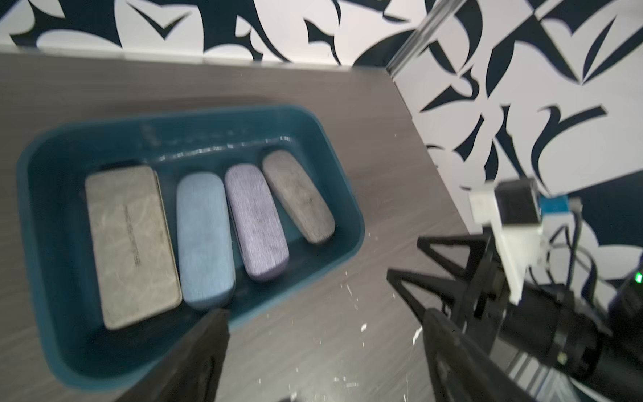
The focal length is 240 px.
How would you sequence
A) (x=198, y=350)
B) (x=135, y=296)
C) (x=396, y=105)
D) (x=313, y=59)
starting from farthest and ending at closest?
(x=396, y=105)
(x=313, y=59)
(x=135, y=296)
(x=198, y=350)

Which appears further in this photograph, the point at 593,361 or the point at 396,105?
the point at 396,105

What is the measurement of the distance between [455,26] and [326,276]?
2.093ft

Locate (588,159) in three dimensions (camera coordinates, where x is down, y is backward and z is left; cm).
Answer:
(-7.4, -46.9, -50.8)

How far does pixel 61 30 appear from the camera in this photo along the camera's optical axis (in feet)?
1.08

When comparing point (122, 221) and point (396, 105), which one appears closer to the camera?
point (122, 221)

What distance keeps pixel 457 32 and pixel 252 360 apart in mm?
766

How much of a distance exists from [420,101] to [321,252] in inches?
21.69

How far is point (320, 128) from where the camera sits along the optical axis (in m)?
0.39

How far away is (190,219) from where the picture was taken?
28.8 cm

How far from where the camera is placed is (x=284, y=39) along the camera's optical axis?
0.50 meters

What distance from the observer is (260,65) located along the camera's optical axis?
19.87 inches

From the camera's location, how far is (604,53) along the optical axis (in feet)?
1.38

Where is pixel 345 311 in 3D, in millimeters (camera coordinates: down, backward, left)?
(164, -402, -38)

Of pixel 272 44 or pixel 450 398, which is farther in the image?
pixel 272 44

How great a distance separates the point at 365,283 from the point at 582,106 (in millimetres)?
511

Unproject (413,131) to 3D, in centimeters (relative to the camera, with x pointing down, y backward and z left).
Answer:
(-17.9, -66.4, -25.1)

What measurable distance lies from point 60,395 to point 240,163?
299 mm

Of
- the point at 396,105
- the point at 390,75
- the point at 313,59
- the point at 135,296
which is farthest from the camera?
the point at 390,75

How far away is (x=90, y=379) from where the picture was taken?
7.69 inches

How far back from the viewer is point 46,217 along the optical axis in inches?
8.86

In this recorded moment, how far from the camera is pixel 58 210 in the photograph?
0.806 ft
